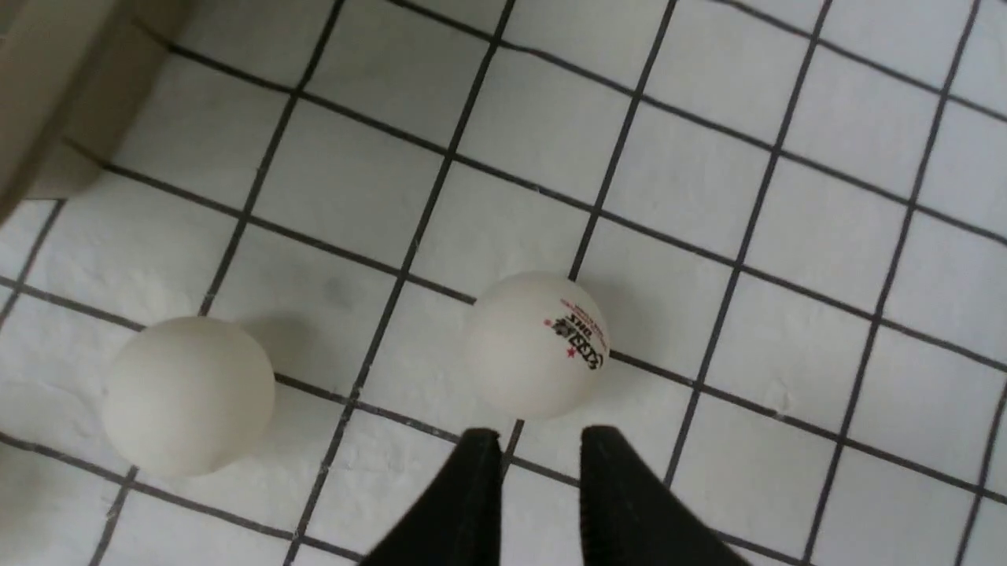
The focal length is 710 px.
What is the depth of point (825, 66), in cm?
21.7
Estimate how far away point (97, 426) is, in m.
0.186
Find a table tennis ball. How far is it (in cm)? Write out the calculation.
Position in the image: (190, 390)
Endpoints: (188, 317), (188, 475)
Apparent size = 475 - 317 = 158 px
Physical size ≈ 3.8 cm
Distance from the camera = focal length × physical size / apparent size = 710 × 3.8 / 158 = 17.1 cm
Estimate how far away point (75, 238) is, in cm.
18.9
